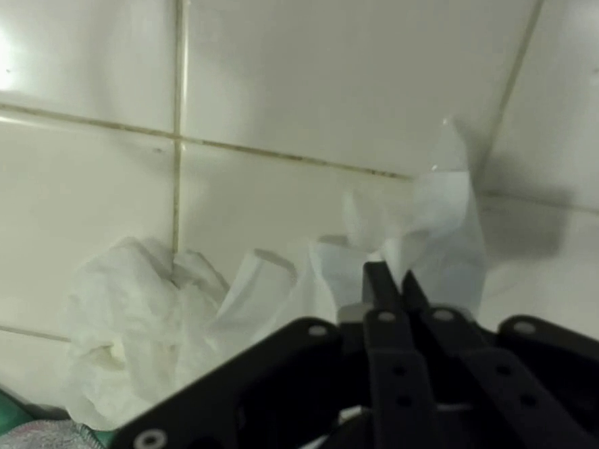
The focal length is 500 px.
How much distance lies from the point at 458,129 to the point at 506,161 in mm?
21

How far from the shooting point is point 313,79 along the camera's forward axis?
0.557 ft

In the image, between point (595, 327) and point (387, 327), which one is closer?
point (387, 327)

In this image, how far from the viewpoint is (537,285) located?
0.198 meters

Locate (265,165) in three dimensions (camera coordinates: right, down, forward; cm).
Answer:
(-1.3, -2.2, 18.6)

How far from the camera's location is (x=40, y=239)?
214 mm

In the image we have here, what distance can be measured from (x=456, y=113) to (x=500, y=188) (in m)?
0.033

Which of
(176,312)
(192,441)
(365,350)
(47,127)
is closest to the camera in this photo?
(192,441)

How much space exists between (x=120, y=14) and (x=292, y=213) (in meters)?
0.091

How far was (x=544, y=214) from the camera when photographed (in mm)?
184

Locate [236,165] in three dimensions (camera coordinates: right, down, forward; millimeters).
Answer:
(-24, -22, 187)

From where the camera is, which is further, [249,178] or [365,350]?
[249,178]

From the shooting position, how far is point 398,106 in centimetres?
17.1

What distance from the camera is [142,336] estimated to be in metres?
0.210

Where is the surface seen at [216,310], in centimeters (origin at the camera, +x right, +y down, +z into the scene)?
(-3.6, 3.7, 21.2)

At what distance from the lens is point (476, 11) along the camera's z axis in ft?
0.508

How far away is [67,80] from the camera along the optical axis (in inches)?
7.06

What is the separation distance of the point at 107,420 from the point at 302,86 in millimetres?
192

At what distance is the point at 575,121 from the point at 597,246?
51 millimetres

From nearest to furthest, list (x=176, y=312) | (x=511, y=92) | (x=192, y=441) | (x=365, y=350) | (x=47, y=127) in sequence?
(x=192, y=441) → (x=365, y=350) → (x=511, y=92) → (x=47, y=127) → (x=176, y=312)

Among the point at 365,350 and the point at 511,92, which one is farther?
the point at 511,92

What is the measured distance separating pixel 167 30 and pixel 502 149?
0.122 meters

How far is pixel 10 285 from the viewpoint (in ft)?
0.748
